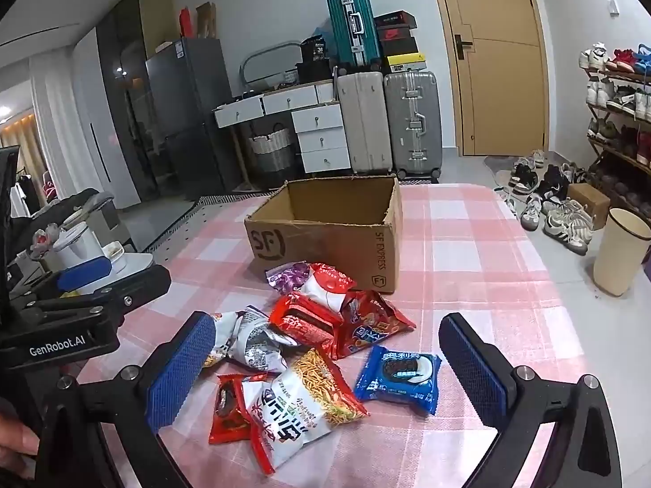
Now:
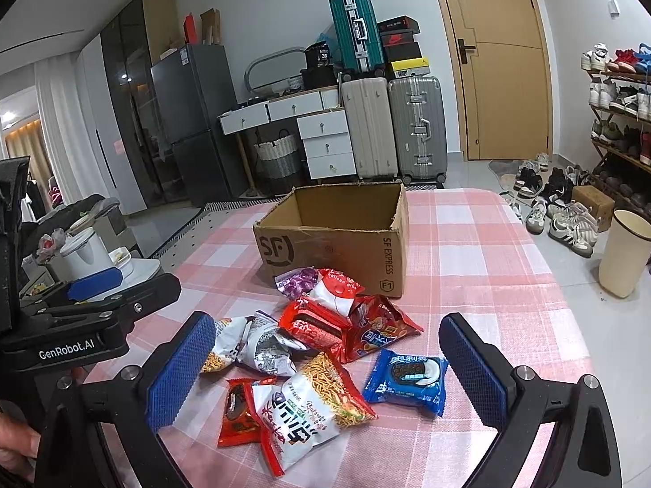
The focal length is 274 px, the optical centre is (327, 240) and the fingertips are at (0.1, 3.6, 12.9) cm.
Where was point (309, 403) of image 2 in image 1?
[300, 400]
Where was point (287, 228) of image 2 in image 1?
[279, 221]
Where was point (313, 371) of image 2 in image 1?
[303, 368]
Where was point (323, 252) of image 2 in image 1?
[315, 247]
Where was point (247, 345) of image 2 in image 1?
[237, 340]
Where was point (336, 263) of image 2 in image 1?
[328, 258]
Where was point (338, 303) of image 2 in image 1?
[329, 298]
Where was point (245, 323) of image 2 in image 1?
[236, 319]
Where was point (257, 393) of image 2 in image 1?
[247, 389]
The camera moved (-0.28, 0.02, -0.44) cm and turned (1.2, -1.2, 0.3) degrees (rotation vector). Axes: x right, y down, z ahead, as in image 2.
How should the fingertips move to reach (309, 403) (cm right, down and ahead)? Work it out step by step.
Same point in image 1: (300, 400)
Lens distortion: too large to triangulate
Depth: about 19.0 cm
Right of the camera: about -1.4 cm
Down from the camera: about 12.9 cm
Offset = (right, down, depth) - fingertips = (-1.4, 12.9, 19.0) - (0.1, 3.6, 12.9) = (-1.5, 9.3, 6.1) cm
Would closing now pinch that exact spot? no
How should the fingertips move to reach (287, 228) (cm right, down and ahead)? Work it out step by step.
Same point in image 1: (279, 221)
Lens distortion: small
With the camera's turn undone = (279, 221) rotated by (-1.2, 1.2, -0.3) degrees = (285, 227)
Parallax in x = 285 - 287 = -2 px, too small to triangulate
Depth: about 34.1 cm
Right of the camera = (x - centre x) * depth / focal length = (287 - 327) * 34.1 / 274 = -5.0 cm
Down from the camera = (y - centre y) * depth / focal length = (228 - 240) * 34.1 / 274 = -1.5 cm
Offset = (right, down, depth) - fingertips = (-5.0, -1.5, 34.1) - (0.1, 3.6, 12.9) = (-5.1, -5.1, 21.2) cm
Would closing now pinch that exact spot? no
